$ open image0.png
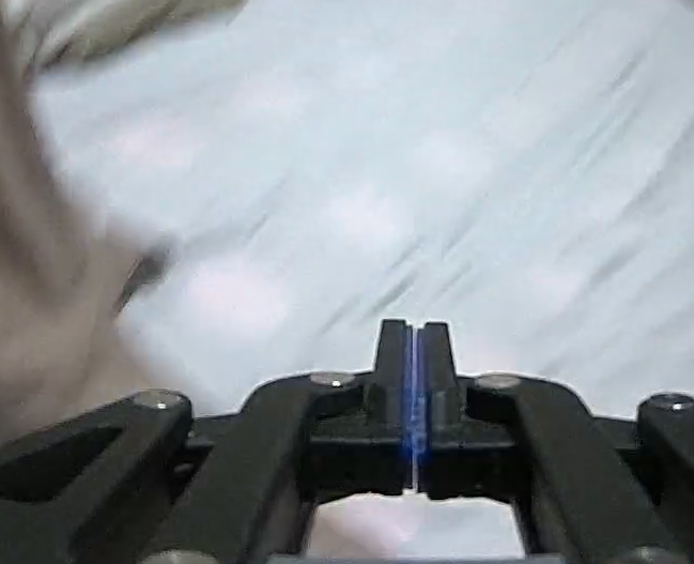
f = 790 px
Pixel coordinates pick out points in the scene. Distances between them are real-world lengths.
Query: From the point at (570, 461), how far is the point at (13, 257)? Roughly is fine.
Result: around 0.41m
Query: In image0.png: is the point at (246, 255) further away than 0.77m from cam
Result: no
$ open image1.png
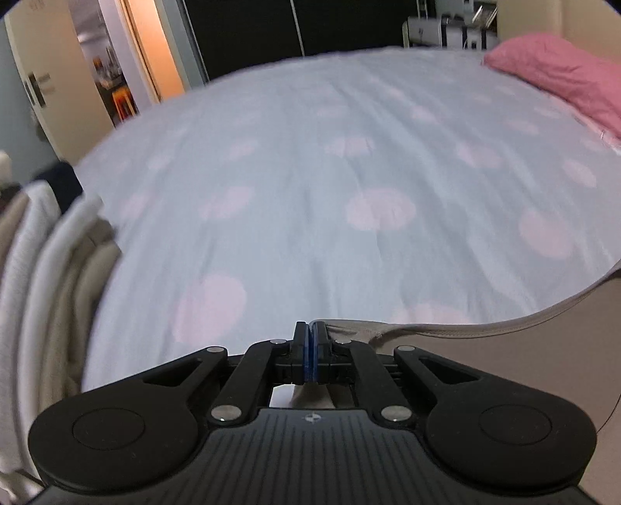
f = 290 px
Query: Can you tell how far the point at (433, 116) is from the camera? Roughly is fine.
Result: around 0.42m
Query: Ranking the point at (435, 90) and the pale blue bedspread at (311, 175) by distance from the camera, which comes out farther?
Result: the point at (435, 90)
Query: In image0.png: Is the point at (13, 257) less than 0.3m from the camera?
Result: no
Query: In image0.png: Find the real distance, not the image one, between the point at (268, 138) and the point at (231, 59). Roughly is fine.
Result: around 0.14m
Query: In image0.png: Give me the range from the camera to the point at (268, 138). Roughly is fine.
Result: around 0.72m
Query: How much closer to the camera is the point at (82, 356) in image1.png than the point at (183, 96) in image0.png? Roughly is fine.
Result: 0.53m
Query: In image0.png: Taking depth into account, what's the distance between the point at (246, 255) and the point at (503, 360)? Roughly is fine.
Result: around 0.21m
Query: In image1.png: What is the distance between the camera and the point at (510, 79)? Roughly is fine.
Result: around 0.60m
